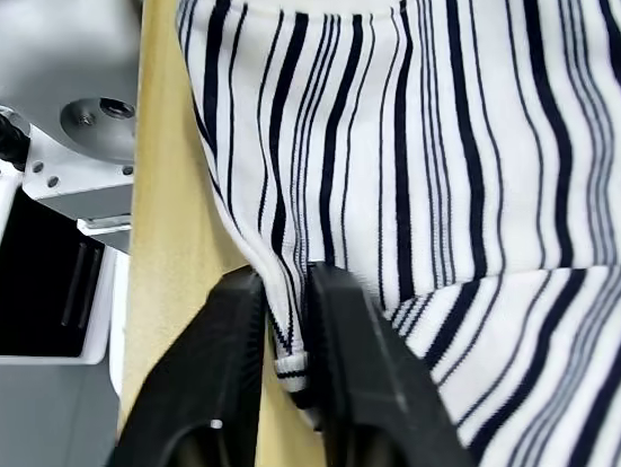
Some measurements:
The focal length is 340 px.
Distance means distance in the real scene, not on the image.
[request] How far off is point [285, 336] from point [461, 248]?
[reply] ~53 mm
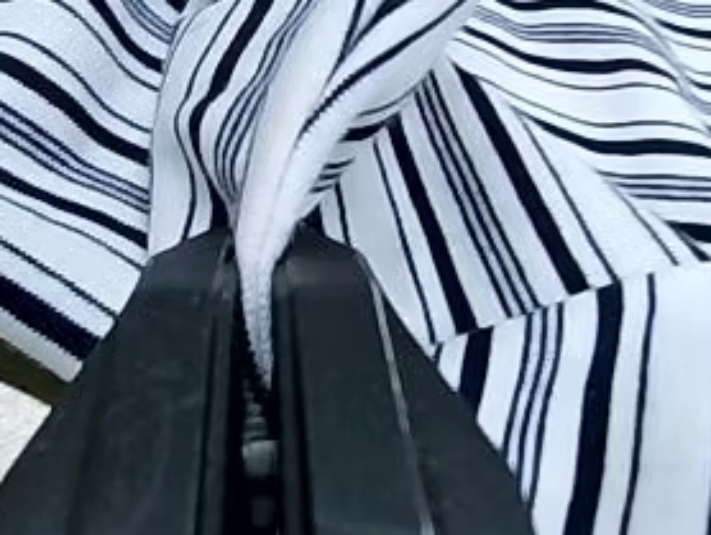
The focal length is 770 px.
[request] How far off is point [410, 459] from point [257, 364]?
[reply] ~29 mm
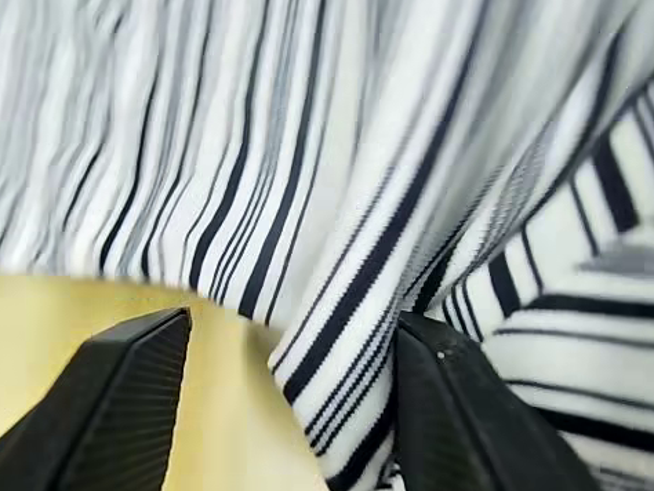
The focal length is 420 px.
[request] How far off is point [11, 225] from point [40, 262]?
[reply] ~19 mm
